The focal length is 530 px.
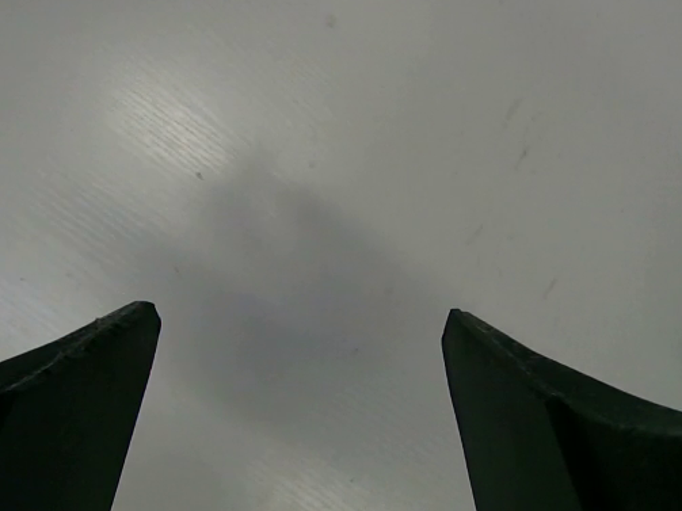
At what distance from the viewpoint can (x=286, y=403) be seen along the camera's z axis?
32.5 cm

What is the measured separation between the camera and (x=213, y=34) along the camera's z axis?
29.0 centimetres

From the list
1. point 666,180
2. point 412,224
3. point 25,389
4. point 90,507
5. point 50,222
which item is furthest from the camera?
point 666,180

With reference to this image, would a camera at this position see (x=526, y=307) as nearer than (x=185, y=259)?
No

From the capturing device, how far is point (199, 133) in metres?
0.30

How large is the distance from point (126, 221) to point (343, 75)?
149 mm

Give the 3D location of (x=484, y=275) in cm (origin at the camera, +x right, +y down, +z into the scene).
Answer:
(9.0, 1.3, 33.9)

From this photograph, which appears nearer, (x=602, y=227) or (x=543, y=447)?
(x=543, y=447)

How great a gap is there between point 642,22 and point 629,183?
0.10 meters

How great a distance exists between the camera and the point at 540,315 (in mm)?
350

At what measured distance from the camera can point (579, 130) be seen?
33.8cm

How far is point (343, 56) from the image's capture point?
0.30 meters

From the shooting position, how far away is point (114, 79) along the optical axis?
0.28m

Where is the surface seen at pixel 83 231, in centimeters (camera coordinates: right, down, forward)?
(-14.4, -1.4, 29.0)

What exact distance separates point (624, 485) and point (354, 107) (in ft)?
0.90

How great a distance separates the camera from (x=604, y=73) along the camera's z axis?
0.34m

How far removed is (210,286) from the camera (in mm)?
308

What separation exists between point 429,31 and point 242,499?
1.001ft

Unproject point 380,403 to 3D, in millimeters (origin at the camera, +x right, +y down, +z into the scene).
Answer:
(25, 93, 337)

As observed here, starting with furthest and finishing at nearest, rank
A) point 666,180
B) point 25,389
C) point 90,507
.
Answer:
1. point 666,180
2. point 90,507
3. point 25,389

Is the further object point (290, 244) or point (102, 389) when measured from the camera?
point (290, 244)

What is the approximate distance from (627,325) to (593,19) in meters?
0.20

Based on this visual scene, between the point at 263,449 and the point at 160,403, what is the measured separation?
0.226ft
